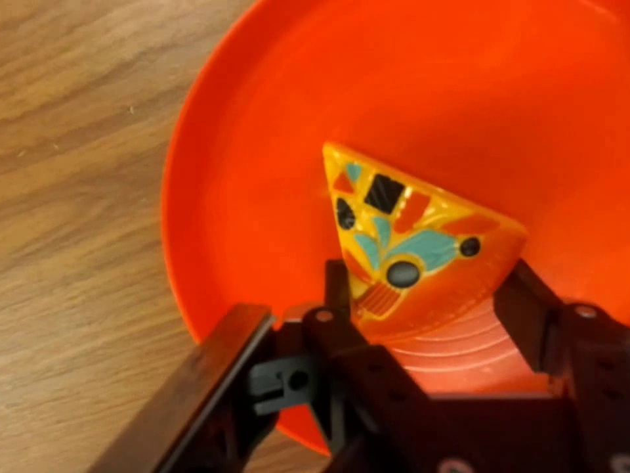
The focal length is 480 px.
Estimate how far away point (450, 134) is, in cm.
16.7
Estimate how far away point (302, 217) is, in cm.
17.9
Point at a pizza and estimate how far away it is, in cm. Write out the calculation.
Position in the image: (424, 247)
Edges: (366, 327), (428, 183)
Span in the image = √((428 − 366)² + (327 − 183)²) = 157 px
True span ≈ 5.2 cm
Depth = focal length × true span ÷ span in the image = 480 × 5.2 ÷ 157 = 15.9 cm
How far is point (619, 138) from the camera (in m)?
0.164
